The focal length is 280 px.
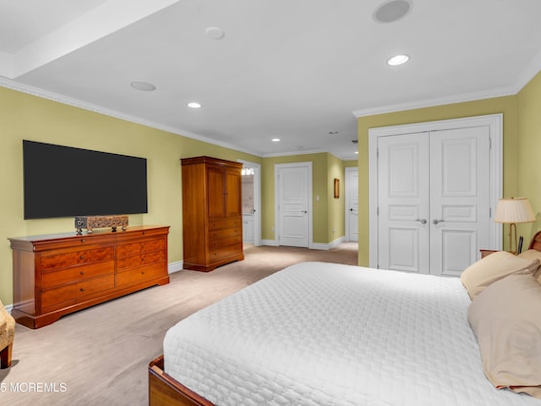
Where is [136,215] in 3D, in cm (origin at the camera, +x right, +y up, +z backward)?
(-200, -18, -421)

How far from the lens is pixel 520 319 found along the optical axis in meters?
1.00

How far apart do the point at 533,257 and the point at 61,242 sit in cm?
397

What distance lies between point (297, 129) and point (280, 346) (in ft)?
14.2

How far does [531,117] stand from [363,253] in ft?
7.90

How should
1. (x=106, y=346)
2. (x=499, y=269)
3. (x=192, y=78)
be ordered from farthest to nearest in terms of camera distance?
(x=192, y=78) → (x=106, y=346) → (x=499, y=269)

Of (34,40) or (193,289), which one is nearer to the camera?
(34,40)

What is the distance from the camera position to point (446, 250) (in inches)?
140

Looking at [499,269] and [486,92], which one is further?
[486,92]

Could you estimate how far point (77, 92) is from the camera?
325cm

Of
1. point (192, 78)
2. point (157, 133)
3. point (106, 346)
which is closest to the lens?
point (106, 346)

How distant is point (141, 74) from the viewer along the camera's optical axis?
282 cm

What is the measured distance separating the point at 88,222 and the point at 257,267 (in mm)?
2703

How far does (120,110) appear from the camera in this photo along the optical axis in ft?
12.8

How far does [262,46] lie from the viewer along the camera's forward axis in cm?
231

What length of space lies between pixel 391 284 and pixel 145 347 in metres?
1.98

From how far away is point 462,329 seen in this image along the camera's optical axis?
4.11 ft

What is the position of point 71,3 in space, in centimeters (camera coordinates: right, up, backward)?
(-148, 149, -211)

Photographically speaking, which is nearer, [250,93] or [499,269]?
[499,269]

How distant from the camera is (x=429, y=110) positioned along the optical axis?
362cm

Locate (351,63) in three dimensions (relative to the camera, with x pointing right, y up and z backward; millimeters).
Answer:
(758, 1309, -2605)

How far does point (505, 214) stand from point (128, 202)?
14.4ft

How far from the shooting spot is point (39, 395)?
1755 mm
